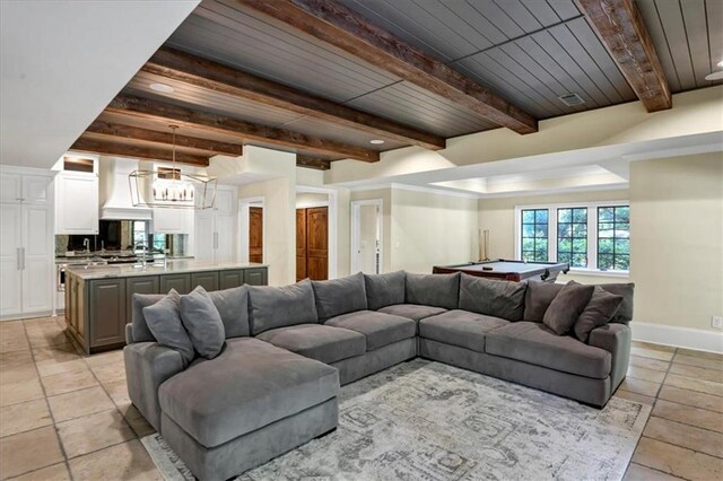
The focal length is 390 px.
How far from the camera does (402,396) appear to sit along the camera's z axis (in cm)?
317

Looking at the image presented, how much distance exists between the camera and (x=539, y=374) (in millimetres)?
3279

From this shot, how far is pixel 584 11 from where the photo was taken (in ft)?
7.47

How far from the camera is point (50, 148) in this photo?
177 inches

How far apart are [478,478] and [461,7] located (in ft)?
9.17

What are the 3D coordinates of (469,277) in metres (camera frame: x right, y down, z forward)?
(1.29, 0.44, 4.65)

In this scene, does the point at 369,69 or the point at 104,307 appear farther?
the point at 104,307

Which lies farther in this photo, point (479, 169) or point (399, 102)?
point (479, 169)

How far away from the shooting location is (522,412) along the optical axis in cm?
290

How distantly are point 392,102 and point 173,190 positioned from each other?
2.81 metres

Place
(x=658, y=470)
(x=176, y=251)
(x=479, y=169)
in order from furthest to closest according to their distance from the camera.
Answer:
(x=176, y=251), (x=479, y=169), (x=658, y=470)

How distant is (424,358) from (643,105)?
346 cm

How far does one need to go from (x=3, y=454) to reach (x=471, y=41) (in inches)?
163

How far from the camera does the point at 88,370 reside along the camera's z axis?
3795mm

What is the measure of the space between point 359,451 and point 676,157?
193 inches

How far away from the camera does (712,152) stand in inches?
173

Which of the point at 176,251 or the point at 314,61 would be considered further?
the point at 176,251

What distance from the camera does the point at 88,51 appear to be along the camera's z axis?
84.8 inches

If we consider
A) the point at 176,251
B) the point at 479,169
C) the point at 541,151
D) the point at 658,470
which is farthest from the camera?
the point at 176,251

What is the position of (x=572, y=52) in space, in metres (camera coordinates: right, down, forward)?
(1.67, -1.49, 3.09)

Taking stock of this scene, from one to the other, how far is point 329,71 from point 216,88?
99cm

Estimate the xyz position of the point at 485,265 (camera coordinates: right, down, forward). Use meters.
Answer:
(2.30, 0.47, 7.24)

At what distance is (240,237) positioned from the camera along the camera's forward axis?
820 centimetres
